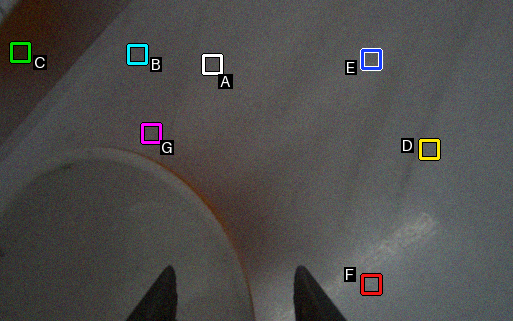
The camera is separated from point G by thirteen centimetres.
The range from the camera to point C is eight centimetres.
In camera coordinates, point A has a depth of thirteen centimetres.
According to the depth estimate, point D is twelve centimetres from the camera.
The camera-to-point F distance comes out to twelve centimetres.
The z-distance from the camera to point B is thirteen centimetres.
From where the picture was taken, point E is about twelve centimetres away.
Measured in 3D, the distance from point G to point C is seven centimetres.
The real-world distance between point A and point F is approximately fourteen centimetres.
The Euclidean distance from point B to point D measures seventeen centimetres.
